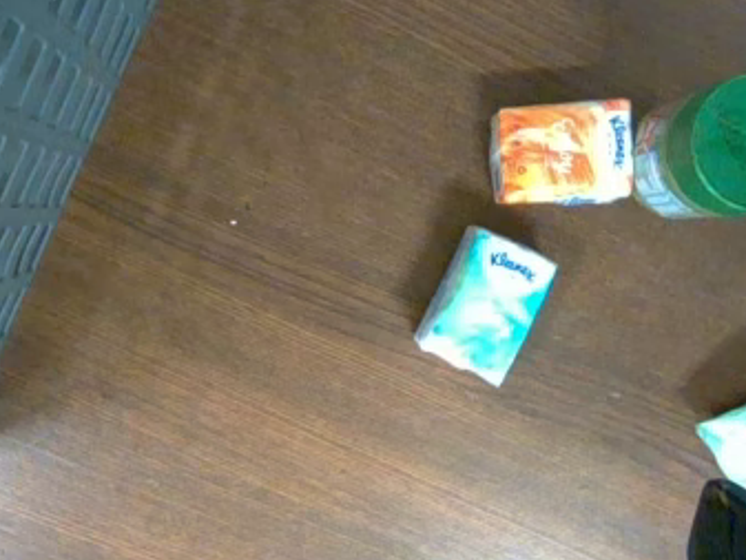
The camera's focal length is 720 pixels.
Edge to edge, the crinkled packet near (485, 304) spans 5.3 cm.
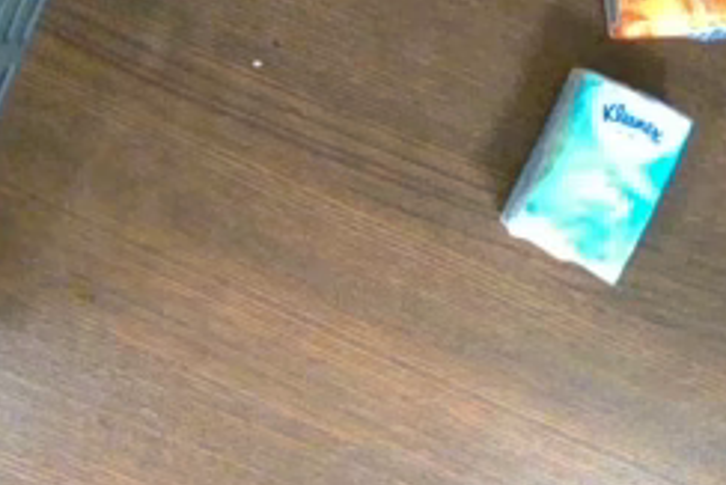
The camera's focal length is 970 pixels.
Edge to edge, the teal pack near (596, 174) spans 5.3 cm.
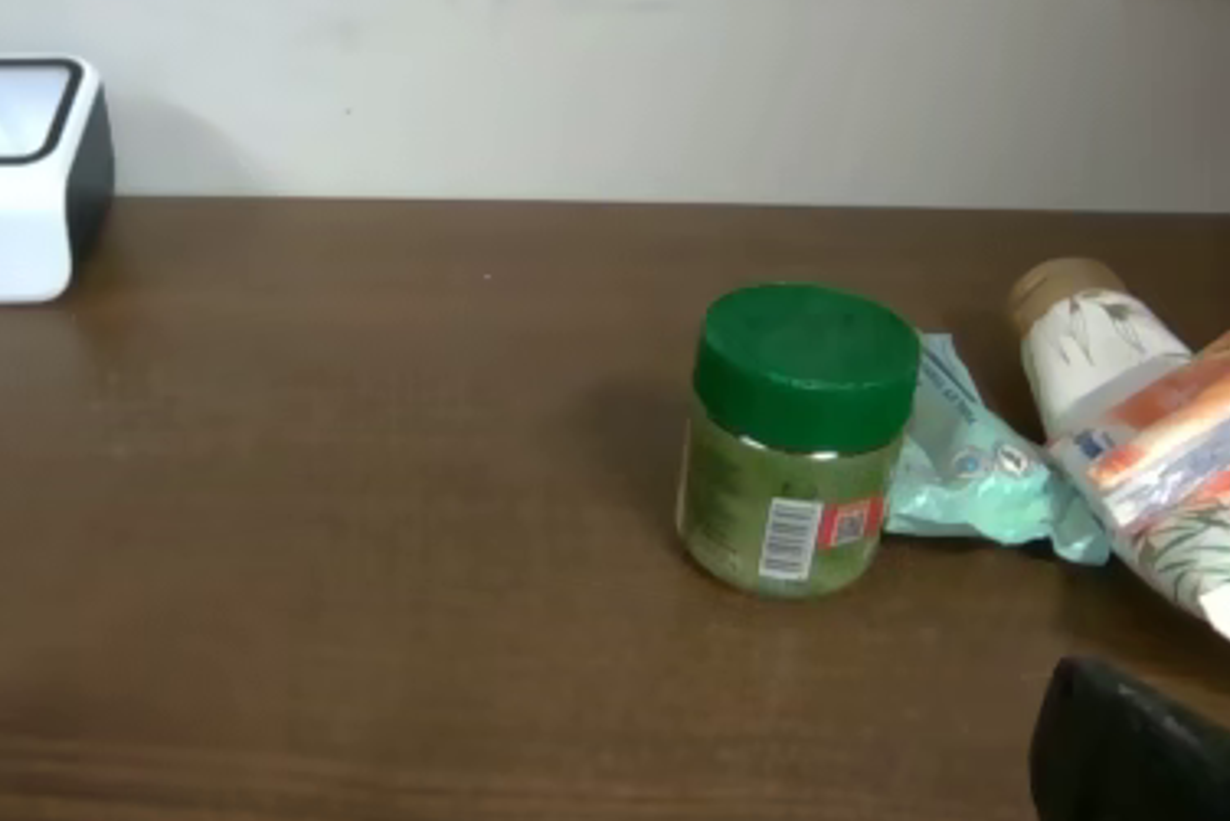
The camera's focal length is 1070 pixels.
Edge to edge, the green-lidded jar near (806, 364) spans 6.1 cm.
